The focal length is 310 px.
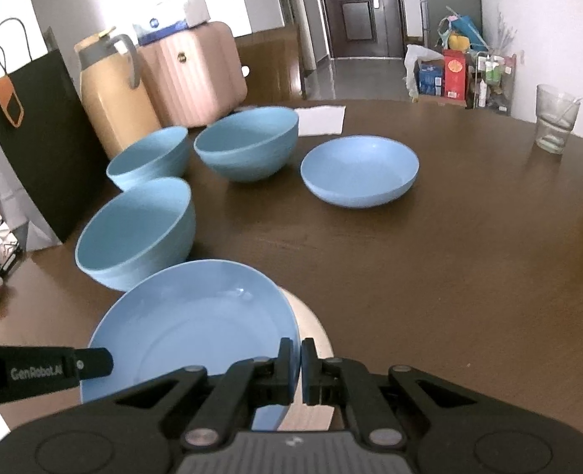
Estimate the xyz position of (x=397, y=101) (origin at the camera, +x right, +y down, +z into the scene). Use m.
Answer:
(0.217, -0.288, 0.584)

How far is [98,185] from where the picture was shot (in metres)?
0.575

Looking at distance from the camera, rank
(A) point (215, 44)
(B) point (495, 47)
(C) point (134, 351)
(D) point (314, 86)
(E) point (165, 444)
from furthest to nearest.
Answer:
(D) point (314, 86) → (B) point (495, 47) → (A) point (215, 44) → (C) point (134, 351) → (E) point (165, 444)

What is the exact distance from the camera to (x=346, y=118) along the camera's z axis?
21.61 inches

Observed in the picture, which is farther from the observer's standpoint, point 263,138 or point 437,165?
point 263,138

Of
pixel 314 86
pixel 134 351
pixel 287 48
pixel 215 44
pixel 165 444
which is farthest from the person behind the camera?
pixel 314 86

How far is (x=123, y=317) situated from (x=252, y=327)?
0.284ft

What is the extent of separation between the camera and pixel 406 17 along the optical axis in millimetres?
3414

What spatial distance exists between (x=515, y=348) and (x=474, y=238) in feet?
0.423

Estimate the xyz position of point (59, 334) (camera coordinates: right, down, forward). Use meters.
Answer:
(-0.293, 0.112, 0.299)

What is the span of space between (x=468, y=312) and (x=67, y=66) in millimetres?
873

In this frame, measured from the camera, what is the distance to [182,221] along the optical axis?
283mm

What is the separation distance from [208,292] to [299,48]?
776mm

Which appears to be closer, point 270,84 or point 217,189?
point 217,189

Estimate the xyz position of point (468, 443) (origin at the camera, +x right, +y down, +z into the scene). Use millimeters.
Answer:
(35, 39, 44)

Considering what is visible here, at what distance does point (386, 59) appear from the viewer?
3993mm

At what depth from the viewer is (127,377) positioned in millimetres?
159

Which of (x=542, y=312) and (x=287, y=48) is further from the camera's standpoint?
(x=287, y=48)

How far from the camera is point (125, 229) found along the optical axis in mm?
353

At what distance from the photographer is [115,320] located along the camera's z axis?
17.2 cm

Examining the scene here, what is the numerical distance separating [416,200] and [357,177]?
82mm

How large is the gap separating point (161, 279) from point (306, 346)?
11.4 cm

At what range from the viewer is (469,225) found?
11.92 inches
